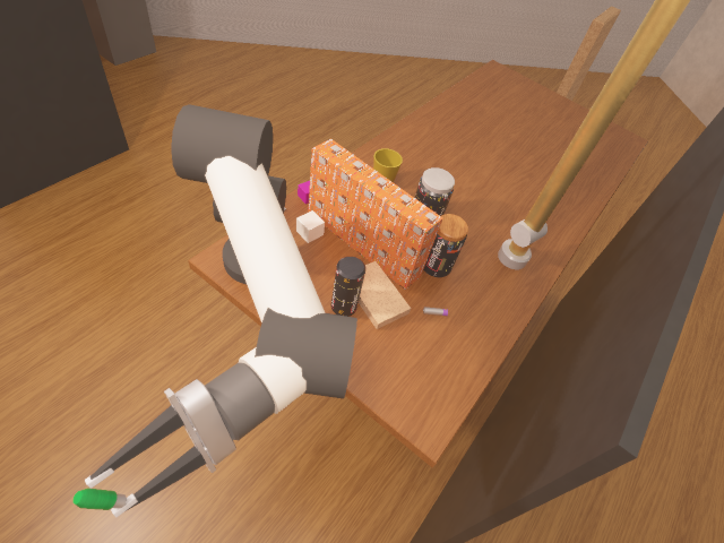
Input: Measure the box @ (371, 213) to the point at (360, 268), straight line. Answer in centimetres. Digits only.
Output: 14.2
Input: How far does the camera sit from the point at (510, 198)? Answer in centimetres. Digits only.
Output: 121.9
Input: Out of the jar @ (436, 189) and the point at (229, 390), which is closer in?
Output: point at (229, 390)
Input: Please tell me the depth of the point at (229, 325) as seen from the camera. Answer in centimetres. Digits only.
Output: 184.9
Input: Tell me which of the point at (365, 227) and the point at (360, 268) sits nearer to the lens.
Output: point at (360, 268)
